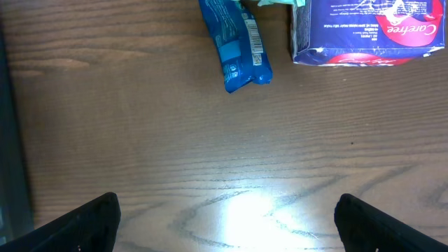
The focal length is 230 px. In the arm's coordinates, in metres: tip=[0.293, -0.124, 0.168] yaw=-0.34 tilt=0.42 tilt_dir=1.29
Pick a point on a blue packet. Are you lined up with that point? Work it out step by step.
Blue packet: pixel (234, 45)
Going straight down, the gripper lands at: (229, 149)
Gap right in the picture: about 0.006 m
Gap up in the picture: about 0.111 m
Picture right, in the arm's axes = (cos(yaw), sin(yaw)) = (cos(-0.34), sin(-0.34)) = (0.943, -0.333)
Picture up, in the arm's axes = (-sin(yaw), cos(yaw)) = (0.333, 0.943)
Move = gap right * picture right + gap up * picture up = 0.006 * (0.943, -0.333) + 0.111 * (0.333, 0.943) = (0.043, 0.103) m
Target = tip + move = (0.293, -0.124) + (0.043, 0.103) = (0.336, -0.021) m
Length of the move = sqrt(0.043^2 + 0.103^2) = 0.112 m
Lined up (within 0.02 m)? 0.112 >= 0.02, so no
